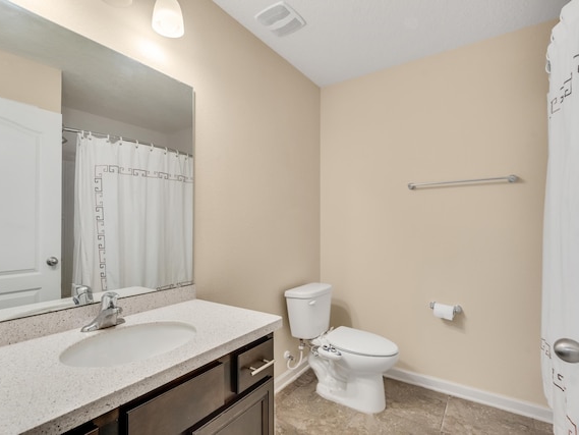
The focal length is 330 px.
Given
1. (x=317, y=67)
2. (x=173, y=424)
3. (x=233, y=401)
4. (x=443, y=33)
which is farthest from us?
(x=317, y=67)

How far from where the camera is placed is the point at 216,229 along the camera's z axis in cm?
175

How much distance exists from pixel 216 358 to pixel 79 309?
0.58 metres

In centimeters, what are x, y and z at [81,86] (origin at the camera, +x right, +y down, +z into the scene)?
(-80, -50, 124)

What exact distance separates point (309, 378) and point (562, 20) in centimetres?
235

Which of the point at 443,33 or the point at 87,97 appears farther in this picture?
the point at 443,33

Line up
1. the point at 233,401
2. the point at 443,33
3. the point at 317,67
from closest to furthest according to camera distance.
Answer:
1. the point at 233,401
2. the point at 443,33
3. the point at 317,67

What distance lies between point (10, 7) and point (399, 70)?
221 cm

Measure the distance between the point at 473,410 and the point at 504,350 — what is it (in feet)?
1.32

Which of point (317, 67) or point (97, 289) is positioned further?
point (317, 67)

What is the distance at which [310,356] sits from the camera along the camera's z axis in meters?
2.25

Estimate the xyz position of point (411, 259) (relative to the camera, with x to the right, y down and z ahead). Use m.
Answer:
(0.86, 0.29, 2.35)

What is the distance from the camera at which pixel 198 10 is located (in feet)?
5.44

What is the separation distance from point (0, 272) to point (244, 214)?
1150 millimetres

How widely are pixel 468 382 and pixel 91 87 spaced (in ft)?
8.68

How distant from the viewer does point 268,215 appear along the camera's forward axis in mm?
2133

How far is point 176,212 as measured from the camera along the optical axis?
156 cm

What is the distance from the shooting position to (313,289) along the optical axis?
2.24 m

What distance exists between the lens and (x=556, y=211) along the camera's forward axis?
4.02ft

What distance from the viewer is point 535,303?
6.43ft

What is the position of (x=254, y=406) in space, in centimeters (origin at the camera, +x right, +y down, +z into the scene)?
(-12, 66, 115)

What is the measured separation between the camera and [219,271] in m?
1.76

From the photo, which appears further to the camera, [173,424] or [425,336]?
[425,336]
